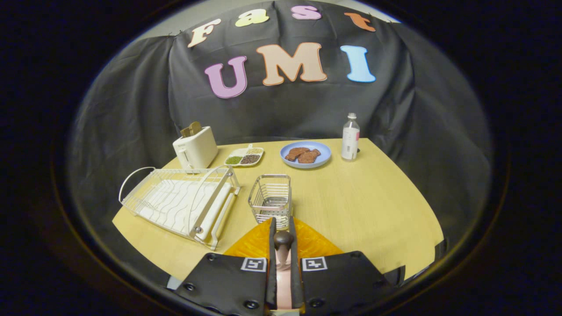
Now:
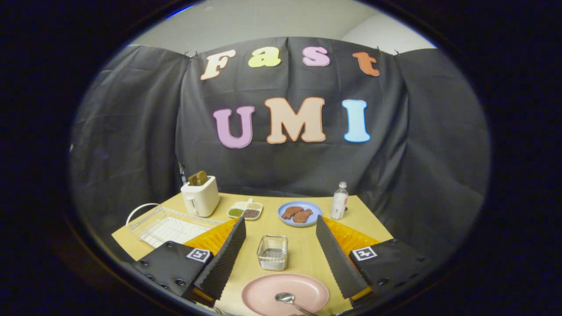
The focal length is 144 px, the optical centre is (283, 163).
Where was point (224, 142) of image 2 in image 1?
[219, 94]
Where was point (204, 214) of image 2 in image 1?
[200, 168]
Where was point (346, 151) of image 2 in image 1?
[351, 91]
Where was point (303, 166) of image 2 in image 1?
[305, 107]
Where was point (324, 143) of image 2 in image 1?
[326, 83]
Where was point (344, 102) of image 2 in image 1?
[342, 47]
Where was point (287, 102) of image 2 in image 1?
[281, 47]
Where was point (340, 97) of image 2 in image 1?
[337, 43]
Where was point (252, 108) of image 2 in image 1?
[244, 57]
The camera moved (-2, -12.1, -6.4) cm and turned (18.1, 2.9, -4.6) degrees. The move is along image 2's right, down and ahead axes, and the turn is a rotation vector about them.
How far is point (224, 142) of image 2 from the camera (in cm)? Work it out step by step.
In image 1: (219, 94)
Lens distortion: too large to triangulate
Estimated depth ≈ 94.4 cm
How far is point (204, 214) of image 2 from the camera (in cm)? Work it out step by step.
In image 1: (200, 168)
Lens distortion: too large to triangulate
Estimated depth ≈ 57.2 cm
